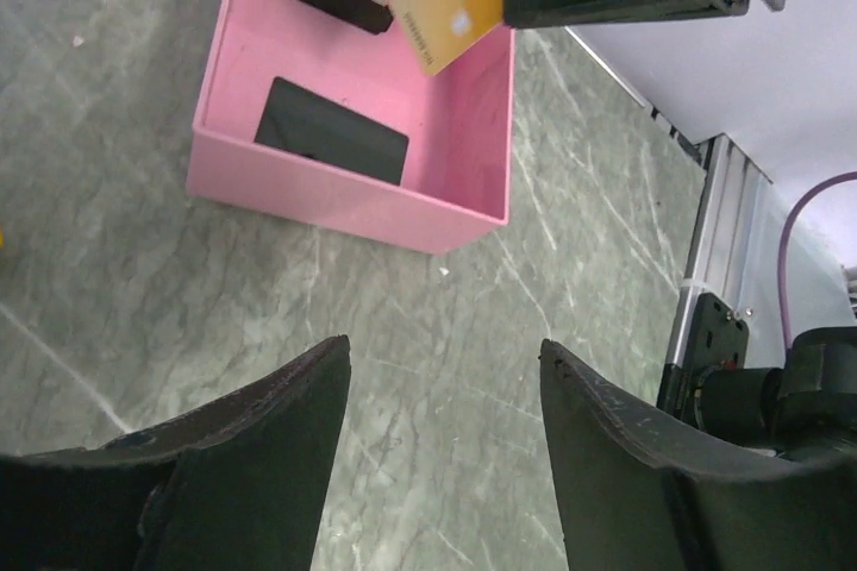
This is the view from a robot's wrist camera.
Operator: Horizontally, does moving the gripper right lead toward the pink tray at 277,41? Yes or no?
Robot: No.
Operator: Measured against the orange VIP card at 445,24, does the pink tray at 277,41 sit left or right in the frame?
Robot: Left.
